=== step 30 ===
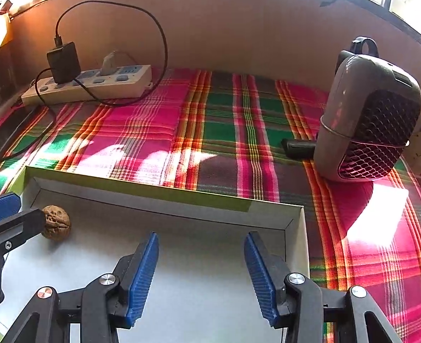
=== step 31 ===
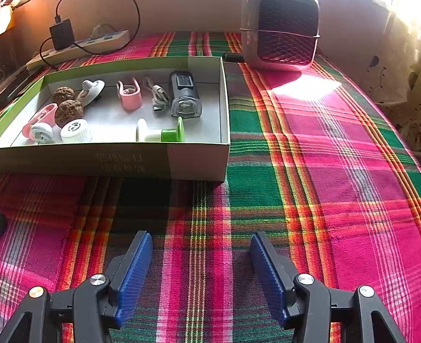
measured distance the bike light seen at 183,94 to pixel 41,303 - 183 millimeters
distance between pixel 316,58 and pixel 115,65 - 392 millimeters
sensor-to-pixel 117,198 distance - 140 millimeters
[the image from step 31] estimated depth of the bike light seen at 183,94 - 187 millimeters
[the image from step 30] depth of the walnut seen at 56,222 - 133 millimeters
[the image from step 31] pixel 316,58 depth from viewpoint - 383 millimeters
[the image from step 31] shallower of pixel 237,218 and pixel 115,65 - pixel 237,218
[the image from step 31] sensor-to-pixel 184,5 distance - 397 millimeters
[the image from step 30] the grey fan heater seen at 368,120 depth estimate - 144 millimeters
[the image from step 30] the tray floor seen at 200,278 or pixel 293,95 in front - the tray floor seen at 200,278
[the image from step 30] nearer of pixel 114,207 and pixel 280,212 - pixel 280,212
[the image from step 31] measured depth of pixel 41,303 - 49 millimeters
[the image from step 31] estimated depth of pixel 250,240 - 125 millimeters
